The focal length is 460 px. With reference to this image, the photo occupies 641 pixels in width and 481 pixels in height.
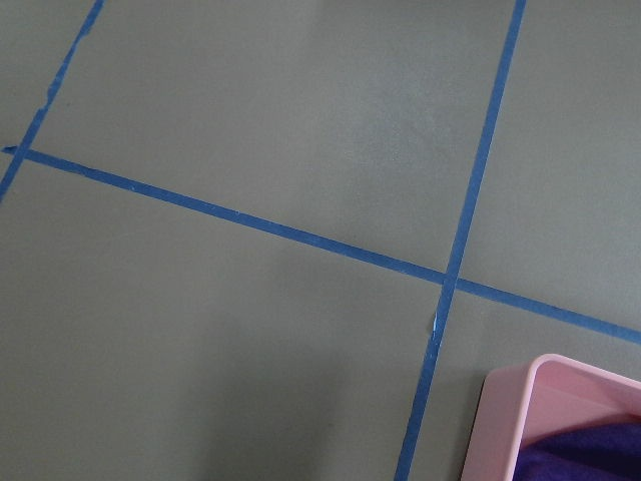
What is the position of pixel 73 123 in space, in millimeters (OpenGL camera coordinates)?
(-232, 108, -433)

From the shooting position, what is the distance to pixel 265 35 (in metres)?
0.454

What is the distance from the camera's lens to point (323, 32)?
0.455 metres

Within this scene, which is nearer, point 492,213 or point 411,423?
point 411,423

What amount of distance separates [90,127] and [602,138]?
47.2cm

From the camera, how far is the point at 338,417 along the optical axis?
36.5cm

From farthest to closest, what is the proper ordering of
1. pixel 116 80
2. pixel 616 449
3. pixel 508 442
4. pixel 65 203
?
pixel 116 80
pixel 65 203
pixel 616 449
pixel 508 442

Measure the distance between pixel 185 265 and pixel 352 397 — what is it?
0.177 metres

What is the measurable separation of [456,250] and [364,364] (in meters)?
0.125

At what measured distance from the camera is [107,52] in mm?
452

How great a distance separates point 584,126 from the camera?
0.426m

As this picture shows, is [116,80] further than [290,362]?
Yes

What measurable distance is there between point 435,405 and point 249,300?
0.564 feet

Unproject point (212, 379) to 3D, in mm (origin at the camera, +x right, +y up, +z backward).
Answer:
(-87, -113, -372)

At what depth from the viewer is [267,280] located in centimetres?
39.3

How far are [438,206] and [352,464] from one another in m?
0.223

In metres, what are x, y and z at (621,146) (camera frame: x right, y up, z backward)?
(0.273, 0.084, -0.421)

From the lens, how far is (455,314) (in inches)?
15.14

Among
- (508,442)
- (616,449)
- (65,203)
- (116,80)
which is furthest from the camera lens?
(116,80)

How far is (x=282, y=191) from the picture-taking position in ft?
1.356

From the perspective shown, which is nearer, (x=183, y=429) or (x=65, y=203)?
(x=183, y=429)

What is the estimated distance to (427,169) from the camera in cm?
41.7
